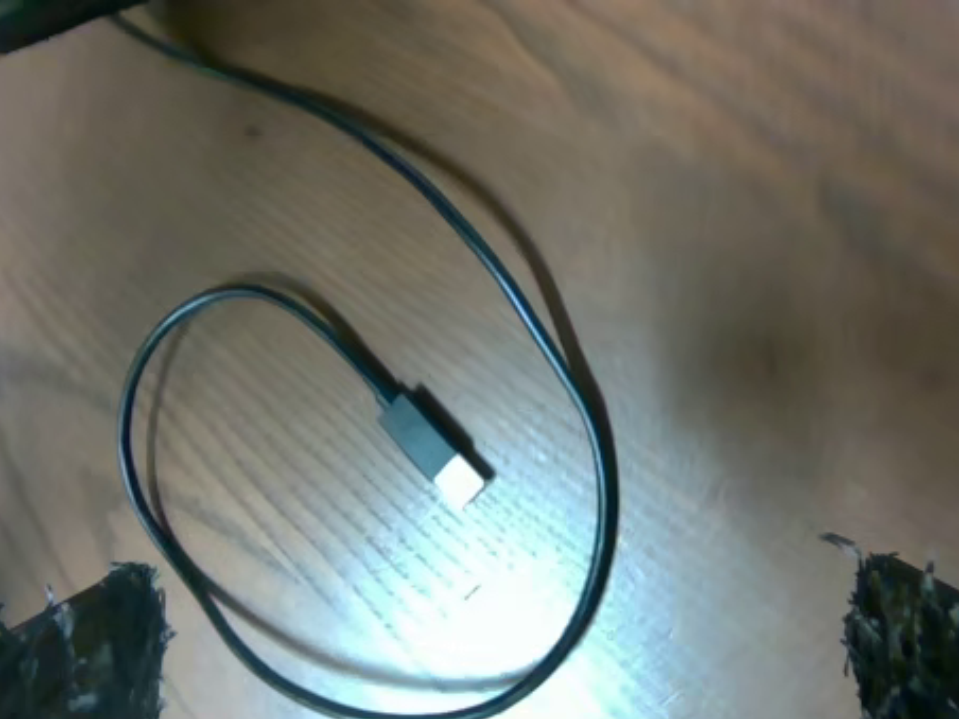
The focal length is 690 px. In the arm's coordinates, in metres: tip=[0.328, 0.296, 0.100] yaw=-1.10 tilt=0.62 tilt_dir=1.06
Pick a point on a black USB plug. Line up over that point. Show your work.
Black USB plug: pixel (429, 437)
Going straight down, the gripper lands at: (634, 528)
Offset right in the image ≈ -0.063 m
Offset up in the image ≈ 0.025 m
Image right, in the arm's axes = (cos(yaw), sin(yaw)) = (cos(-1.10), sin(-1.10)) = (0.454, -0.891)
Image up, in the arm's axes = (-sin(yaw), cos(yaw)) = (0.891, 0.454)
Move = offset right × image right + offset up × image up = -0.063 × (0.454, -0.891) + 0.025 × (0.891, 0.454) = (-0.006, 0.067) m
New position = tip + move = (0.328, 0.296) + (-0.006, 0.067) = (0.322, 0.363) m
Distance to move = √((-0.006)² + 0.067²) = 0.067 m
Already lined up (within 0.02 m)? 0.067 ≥ 0.02, so no
